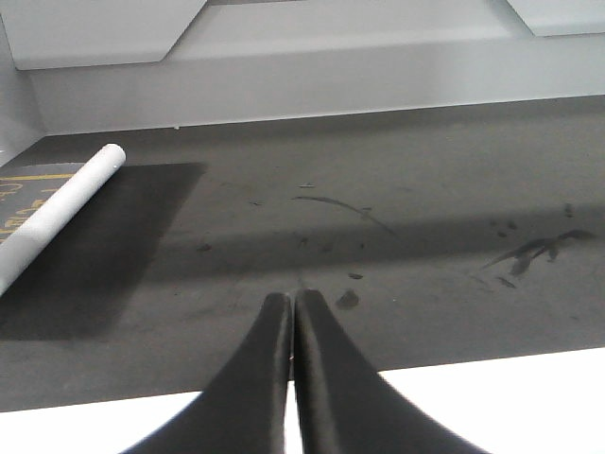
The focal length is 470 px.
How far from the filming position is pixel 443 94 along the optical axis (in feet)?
3.26

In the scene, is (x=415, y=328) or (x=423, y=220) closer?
(x=415, y=328)

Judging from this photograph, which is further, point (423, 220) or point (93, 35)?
point (93, 35)

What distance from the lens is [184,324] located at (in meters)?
0.38

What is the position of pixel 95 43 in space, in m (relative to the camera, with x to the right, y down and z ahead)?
(-0.362, -0.301, 0.879)

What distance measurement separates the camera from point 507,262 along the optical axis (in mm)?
433

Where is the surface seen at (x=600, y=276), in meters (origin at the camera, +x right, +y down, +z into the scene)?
(0.268, 0.062, 0.406)

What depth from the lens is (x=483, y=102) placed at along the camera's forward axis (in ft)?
3.30

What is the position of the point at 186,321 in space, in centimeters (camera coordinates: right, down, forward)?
(-8.5, 9.5, 38.3)

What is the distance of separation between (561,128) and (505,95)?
8.66 inches

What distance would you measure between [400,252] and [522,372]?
0.19 metres

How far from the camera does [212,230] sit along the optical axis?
20.82 inches

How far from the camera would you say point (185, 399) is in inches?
11.16

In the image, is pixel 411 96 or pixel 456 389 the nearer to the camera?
pixel 456 389

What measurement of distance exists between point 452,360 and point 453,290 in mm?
85

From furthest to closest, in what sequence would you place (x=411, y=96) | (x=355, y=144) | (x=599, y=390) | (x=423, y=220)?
(x=411, y=96)
(x=355, y=144)
(x=423, y=220)
(x=599, y=390)

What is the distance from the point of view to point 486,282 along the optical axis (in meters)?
0.41

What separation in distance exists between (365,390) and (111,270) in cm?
43.3

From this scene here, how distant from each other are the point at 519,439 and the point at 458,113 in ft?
2.56

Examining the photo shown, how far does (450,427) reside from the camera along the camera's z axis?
10.06 inches

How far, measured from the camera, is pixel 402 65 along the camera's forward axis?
0.96 m

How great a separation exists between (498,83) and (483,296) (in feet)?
2.44

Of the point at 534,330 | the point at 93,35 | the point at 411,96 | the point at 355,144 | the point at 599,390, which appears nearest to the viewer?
the point at 599,390
